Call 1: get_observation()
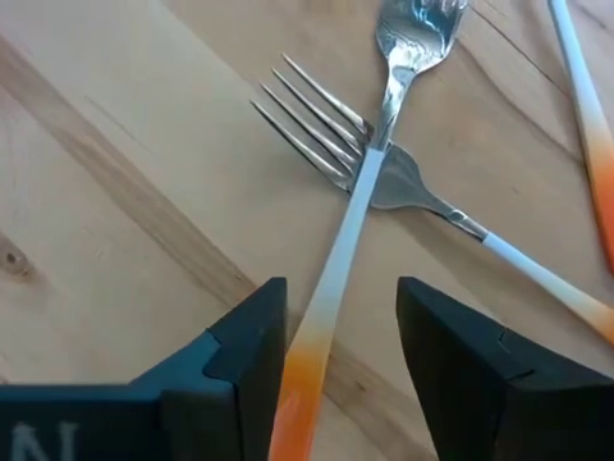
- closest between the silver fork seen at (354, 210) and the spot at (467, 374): The spot at (467, 374).
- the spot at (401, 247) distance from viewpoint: 13.3cm.
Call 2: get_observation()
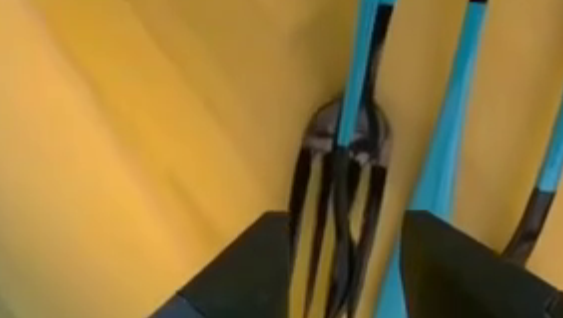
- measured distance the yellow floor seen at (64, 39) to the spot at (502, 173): 11.3cm.
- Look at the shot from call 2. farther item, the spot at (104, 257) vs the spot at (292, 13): The spot at (104, 257).
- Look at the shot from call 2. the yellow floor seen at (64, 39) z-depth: 15.6cm.
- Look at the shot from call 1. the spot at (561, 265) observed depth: 13.2cm.
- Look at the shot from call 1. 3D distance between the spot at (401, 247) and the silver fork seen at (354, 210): 1.9cm.
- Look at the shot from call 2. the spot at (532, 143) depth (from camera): 15.9cm.
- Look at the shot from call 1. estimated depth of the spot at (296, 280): 13.2cm.
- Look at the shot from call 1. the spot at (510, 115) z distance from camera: 13.5cm.
